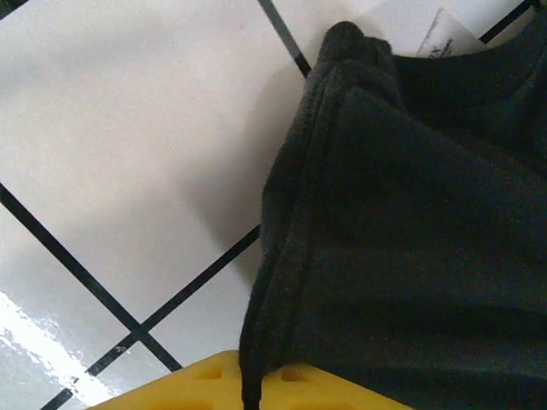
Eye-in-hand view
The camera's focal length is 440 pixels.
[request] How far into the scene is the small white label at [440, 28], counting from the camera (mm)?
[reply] 169 mm.
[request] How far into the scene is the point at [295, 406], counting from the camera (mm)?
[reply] 69 mm.
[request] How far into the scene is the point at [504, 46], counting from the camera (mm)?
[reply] 173 mm.
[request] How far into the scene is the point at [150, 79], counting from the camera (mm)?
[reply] 132 mm.
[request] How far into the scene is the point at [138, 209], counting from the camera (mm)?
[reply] 138 mm.
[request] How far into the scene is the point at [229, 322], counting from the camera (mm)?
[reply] 158 mm.
